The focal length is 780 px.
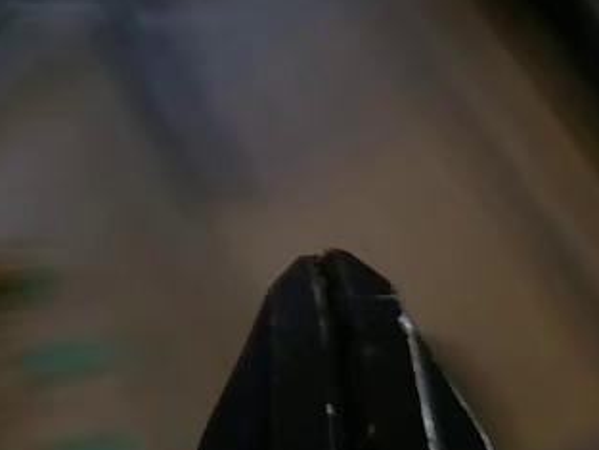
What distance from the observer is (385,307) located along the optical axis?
8.8 centimetres

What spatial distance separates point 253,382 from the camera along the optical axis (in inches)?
3.23

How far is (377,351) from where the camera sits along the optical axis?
8.3cm

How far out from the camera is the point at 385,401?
0.255 ft

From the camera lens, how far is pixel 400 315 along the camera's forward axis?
88 millimetres

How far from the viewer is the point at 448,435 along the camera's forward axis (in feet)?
0.252

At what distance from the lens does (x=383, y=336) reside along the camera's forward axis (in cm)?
8.4

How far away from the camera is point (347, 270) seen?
96mm
